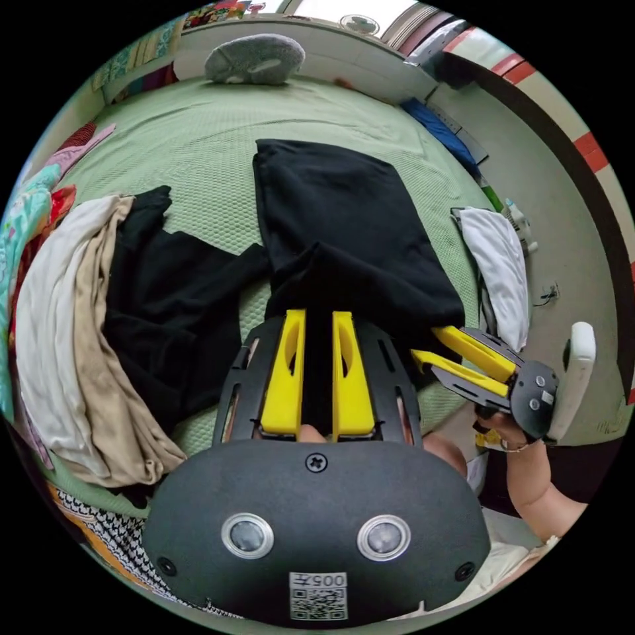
Can you see a black short sleeve? True or false? Answer: True
Find the depth of point (174, 217). Use centimeters. Answer: 17.6cm or so.
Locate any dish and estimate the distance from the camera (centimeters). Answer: This photo doesn't show any dish.
